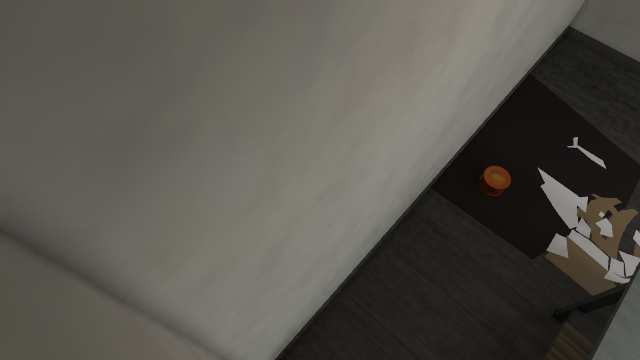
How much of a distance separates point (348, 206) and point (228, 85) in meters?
0.89

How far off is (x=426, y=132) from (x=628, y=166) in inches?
88.82

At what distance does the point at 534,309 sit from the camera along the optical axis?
2.44 m

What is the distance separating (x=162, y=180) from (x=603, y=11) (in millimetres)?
3931

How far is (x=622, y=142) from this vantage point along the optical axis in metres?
3.04

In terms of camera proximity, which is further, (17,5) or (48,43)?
(48,43)

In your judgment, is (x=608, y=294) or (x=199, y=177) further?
(x=608, y=294)

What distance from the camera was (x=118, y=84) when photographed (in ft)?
1.17

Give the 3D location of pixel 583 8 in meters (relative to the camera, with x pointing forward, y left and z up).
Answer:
(3.352, -2.146, 1.397)

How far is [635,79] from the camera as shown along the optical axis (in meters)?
3.34

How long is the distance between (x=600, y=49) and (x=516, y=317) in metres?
2.48

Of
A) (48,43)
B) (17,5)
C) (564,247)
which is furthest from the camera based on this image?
(564,247)

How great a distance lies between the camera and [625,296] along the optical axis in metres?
1.68

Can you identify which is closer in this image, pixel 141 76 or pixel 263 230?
pixel 141 76

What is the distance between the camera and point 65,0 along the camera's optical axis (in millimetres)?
281

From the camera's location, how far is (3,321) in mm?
216

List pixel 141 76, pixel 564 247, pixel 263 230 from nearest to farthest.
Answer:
pixel 141 76 < pixel 263 230 < pixel 564 247

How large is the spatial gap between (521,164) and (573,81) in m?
1.00

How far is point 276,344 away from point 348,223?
2.682ft

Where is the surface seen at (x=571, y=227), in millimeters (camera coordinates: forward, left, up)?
(2694, -1646, -311)

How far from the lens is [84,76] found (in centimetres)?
32.7

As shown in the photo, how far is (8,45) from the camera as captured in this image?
0.27 m

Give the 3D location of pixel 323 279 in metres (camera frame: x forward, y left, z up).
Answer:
(1.825, -0.016, -0.441)
